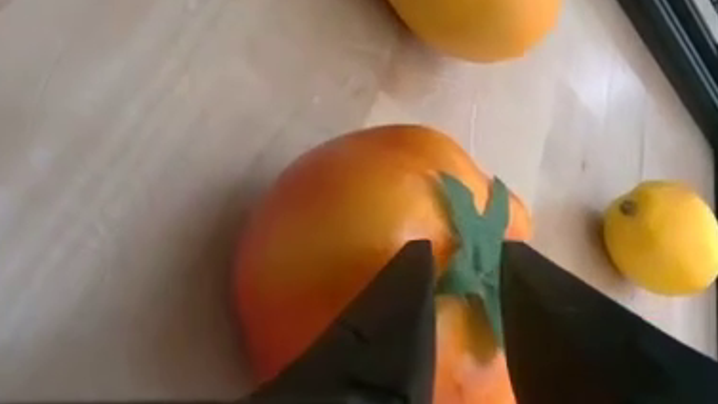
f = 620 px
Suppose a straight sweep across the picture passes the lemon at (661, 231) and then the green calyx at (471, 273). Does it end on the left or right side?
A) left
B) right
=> A
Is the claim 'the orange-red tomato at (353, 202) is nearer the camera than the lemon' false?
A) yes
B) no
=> B
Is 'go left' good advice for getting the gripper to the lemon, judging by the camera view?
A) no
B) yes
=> A
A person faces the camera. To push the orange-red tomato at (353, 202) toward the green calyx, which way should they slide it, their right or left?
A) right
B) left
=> B
